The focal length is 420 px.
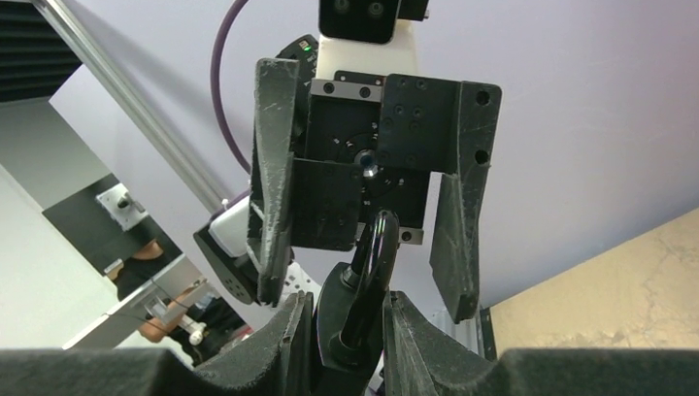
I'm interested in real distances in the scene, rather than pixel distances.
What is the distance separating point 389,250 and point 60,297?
8.776 feet

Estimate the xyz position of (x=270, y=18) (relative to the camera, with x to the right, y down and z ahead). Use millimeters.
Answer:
(-127, -288, 681)

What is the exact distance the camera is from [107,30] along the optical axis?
2.502ft

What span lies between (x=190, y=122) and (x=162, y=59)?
118 millimetres

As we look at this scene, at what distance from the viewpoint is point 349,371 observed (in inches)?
5.18

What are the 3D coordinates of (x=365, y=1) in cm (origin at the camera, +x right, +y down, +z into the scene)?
(0.8, -10.3, 22.2)

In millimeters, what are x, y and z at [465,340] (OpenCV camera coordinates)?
(201, 246, 722)

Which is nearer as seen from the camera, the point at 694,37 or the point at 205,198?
the point at 694,37

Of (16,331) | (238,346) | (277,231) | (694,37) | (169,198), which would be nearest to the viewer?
(238,346)

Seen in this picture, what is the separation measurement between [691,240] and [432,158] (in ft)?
1.868

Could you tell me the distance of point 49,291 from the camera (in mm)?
2220

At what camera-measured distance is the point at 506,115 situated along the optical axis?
669mm

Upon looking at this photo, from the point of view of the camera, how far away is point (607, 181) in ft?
2.183

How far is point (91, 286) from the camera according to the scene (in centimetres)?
238.9

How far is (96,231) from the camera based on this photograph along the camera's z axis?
1146 mm

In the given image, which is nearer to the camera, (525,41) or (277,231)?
(277,231)

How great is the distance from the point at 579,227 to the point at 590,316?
171mm

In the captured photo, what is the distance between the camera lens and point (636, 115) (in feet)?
2.041

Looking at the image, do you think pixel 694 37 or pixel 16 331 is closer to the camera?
pixel 694 37

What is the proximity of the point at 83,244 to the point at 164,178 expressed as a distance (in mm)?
397

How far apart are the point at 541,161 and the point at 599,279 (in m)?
0.203

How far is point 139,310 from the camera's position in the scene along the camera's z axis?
1181 mm

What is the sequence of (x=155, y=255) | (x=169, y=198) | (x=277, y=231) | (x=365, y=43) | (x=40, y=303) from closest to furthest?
(x=277, y=231) → (x=365, y=43) → (x=169, y=198) → (x=155, y=255) → (x=40, y=303)
